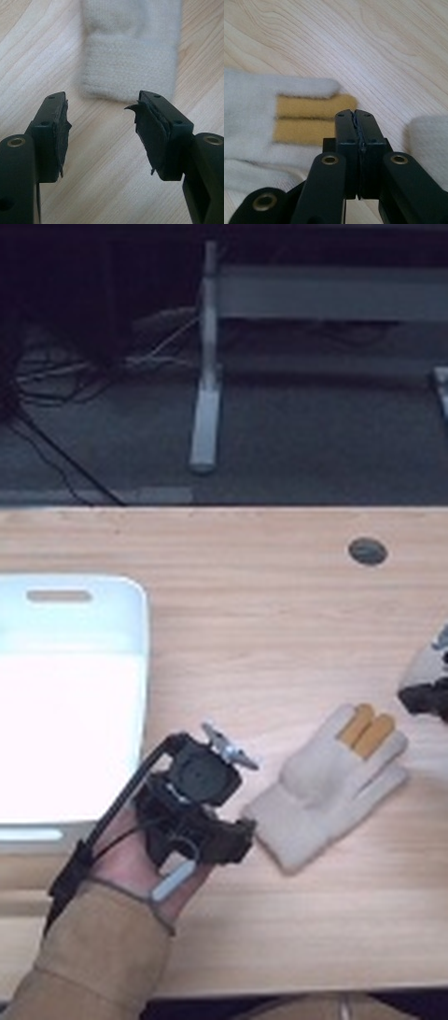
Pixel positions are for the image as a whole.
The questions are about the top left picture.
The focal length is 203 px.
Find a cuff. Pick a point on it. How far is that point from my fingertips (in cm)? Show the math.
Where the fingertips would meet: pixel (105, 125), depth ≈ 11.4 cm
Cuff: pixel (131, 56), depth ≈ 17.6 cm
Ahead = object depth - fingertip depth = 17.6 - 11.4 = 6.2 cm
Right of the fingertips ≈ 2.7 cm
Down from the fingertips ≈ -5.6 cm
Straight-line distance = √(ahead² + right² + down²) = √(6.2² + 2.7² + (-5.6)²) = 8.8 cm
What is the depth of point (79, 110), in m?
0.165
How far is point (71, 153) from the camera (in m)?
0.158
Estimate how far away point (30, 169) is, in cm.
6.2
